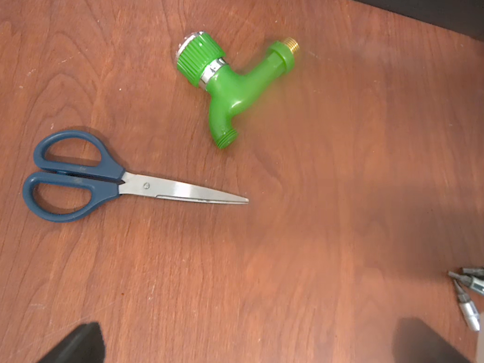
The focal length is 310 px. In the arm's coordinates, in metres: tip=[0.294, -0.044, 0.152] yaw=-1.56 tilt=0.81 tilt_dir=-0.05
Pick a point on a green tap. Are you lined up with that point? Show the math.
Green tap: pixel (231, 84)
Where the gripper would land if it went straight down: (239, 297)
Offset right in the picture ≈ -0.008 m
Offset up in the picture ≈ 0.149 m
Picture right, in the arm's axes = (cos(yaw), sin(yaw)) = (cos(-1.56), sin(-1.56)) = (0.011, -1.000)
Picture up, in the arm's axes = (-sin(yaw), cos(yaw)) = (1.000, 0.011)
Move = offset right × picture right + offset up × picture up = -0.008 × (0.011, -1.000) + 0.149 × (1.000, 0.011) = (0.149, 0.010) m
Goal = tip + move = (0.294, -0.044) + (0.149, 0.010) = (0.443, -0.034) m
Distance to move = √(0.149² + 0.010²) = 0.149 m
Lined up (within 0.02 m)? 0.149 ≥ 0.02, so no
